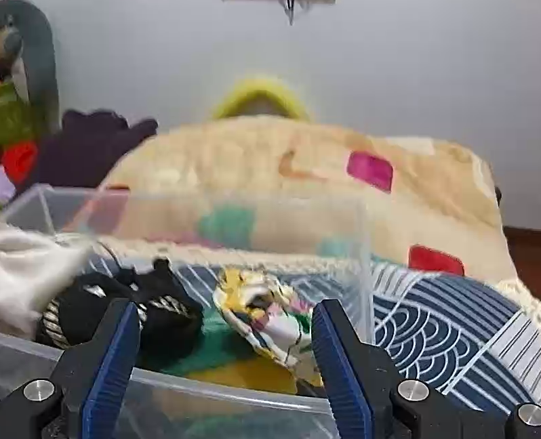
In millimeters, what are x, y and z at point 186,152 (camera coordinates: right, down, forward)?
(-153, -123, 754)

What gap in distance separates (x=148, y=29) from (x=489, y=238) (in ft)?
4.531

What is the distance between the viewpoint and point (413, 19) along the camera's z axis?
4.179ft

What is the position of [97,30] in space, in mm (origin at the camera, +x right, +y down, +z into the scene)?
(-682, -765, 1467)

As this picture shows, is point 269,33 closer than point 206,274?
No

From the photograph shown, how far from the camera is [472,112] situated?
4.566 ft

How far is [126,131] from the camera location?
0.868 meters

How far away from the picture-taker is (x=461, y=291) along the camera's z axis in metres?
0.274

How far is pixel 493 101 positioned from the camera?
135.1 cm

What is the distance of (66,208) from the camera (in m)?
0.308

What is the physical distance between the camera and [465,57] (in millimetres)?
1299

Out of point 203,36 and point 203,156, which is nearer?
point 203,156

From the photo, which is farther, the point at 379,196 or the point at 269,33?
the point at 269,33

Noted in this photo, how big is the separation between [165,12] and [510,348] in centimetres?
154.9

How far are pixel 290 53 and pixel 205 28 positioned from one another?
1.064 feet

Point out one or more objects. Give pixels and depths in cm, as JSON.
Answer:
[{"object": "bin", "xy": [167, 410], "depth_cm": 16.1}, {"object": "white cloth", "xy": [11, 275], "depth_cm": 18.8}]

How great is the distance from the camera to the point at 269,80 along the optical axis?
1477 mm

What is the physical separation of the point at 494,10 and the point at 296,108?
2.734 feet
